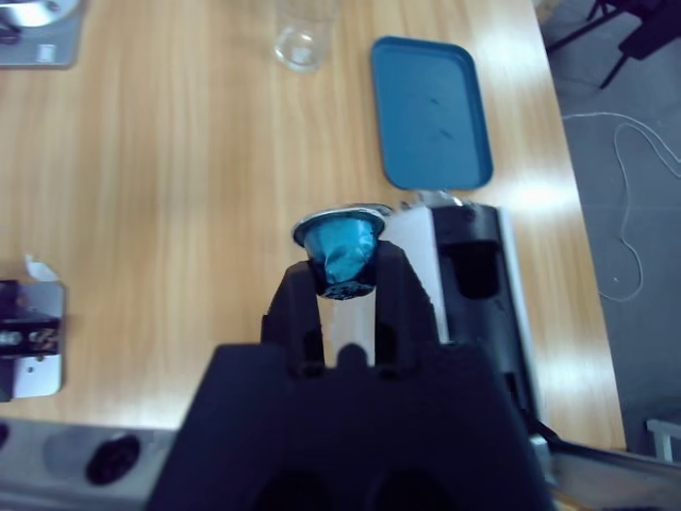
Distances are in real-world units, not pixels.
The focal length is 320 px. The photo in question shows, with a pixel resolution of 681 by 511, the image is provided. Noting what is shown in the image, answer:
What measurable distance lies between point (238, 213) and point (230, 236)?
30mm

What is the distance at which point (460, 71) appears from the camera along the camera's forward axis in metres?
0.491

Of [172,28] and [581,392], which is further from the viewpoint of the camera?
[581,392]

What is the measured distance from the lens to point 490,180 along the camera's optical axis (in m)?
0.456

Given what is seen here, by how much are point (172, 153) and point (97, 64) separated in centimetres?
14.3

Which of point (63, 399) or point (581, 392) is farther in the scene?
point (581, 392)

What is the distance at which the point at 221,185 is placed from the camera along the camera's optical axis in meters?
0.376

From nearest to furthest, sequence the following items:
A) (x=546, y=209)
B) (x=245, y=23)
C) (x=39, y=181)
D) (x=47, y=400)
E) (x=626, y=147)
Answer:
1. (x=47, y=400)
2. (x=39, y=181)
3. (x=245, y=23)
4. (x=546, y=209)
5. (x=626, y=147)

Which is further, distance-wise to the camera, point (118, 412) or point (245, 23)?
point (245, 23)

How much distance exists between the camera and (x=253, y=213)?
380 millimetres

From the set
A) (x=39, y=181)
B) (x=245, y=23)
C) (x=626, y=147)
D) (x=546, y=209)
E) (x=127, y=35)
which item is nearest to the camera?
(x=39, y=181)

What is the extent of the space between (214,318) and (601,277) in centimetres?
172.0

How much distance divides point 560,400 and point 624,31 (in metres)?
2.548

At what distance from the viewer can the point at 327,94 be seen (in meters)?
0.431

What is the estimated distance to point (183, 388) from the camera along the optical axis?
331 mm

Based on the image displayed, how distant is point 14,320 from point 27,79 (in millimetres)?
282

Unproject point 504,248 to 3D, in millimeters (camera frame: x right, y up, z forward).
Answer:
(98, 14, 200)

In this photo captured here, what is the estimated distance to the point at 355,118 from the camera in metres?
0.435

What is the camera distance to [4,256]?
31.0cm

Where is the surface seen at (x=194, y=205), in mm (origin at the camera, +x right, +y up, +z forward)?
(-179, 75, 364)

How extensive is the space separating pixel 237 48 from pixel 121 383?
1.394 ft

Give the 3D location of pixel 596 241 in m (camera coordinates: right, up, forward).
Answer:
(1.166, 0.140, 1.482)

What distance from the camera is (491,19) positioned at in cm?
53.0
